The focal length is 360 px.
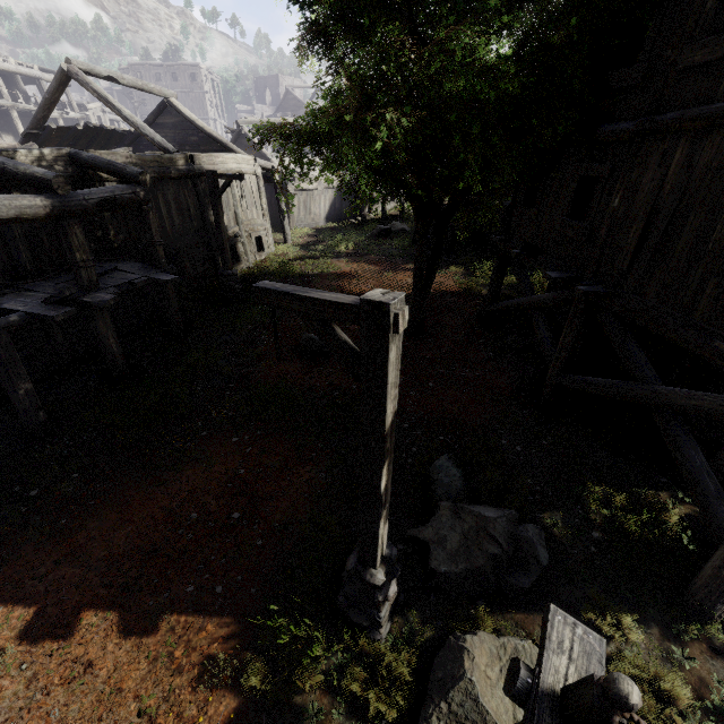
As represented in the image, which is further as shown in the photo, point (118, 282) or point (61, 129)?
point (61, 129)

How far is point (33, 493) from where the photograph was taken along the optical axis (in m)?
7.11

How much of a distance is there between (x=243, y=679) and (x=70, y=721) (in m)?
2.03

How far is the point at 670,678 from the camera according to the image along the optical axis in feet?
14.7

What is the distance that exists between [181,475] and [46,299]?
4.91 meters

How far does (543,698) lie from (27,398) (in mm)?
10411

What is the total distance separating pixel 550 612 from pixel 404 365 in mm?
7913

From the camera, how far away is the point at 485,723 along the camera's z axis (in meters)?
4.00

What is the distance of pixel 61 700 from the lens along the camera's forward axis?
455cm

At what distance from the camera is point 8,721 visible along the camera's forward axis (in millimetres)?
4387

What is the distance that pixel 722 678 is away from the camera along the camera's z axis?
4.61 meters

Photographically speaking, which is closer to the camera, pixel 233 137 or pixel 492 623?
pixel 492 623

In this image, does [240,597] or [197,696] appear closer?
[197,696]

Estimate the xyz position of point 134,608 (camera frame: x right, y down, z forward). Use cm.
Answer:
(-342, 370, 544)

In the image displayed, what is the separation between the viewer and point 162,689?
4.63m

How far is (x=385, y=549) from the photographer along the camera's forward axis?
4754 millimetres

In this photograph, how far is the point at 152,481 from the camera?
291 inches

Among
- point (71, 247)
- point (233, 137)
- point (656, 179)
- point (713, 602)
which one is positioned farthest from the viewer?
point (233, 137)

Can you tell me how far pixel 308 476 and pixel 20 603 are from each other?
15.4 feet

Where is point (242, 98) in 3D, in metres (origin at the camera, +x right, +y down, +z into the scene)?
(-20.83, -45.91, 63.19)

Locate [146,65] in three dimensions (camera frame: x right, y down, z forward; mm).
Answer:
(-27310, -37632, 45875)

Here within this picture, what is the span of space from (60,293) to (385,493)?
8.31 m

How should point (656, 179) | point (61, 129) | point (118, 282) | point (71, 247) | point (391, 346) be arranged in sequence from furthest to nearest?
point (61, 129) > point (118, 282) > point (71, 247) > point (656, 179) > point (391, 346)
